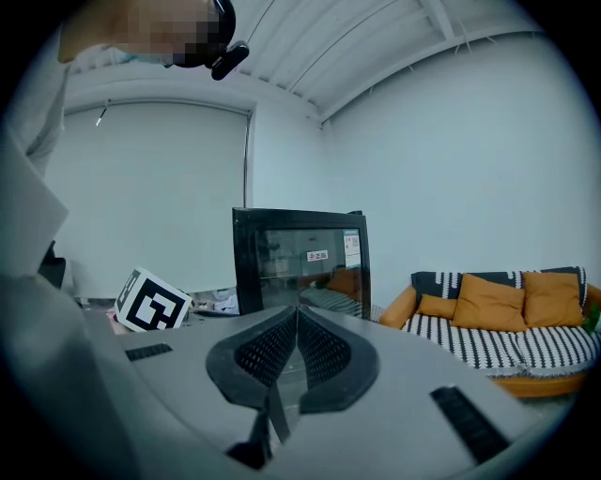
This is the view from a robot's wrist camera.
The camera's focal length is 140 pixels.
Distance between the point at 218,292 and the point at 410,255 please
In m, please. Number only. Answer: 1.852
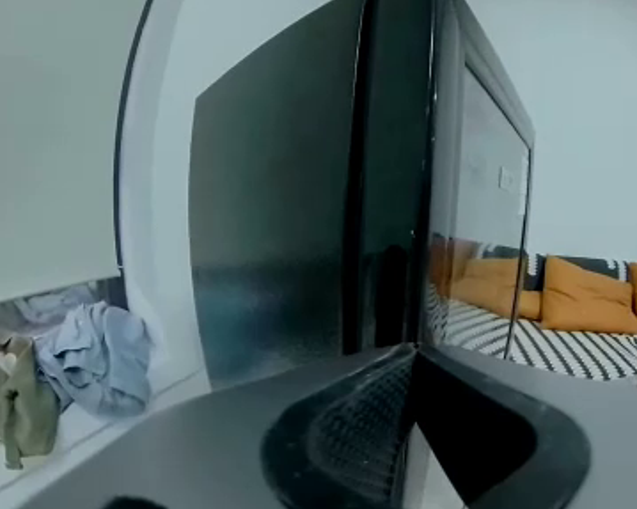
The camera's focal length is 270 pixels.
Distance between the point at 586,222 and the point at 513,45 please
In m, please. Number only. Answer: 1.116
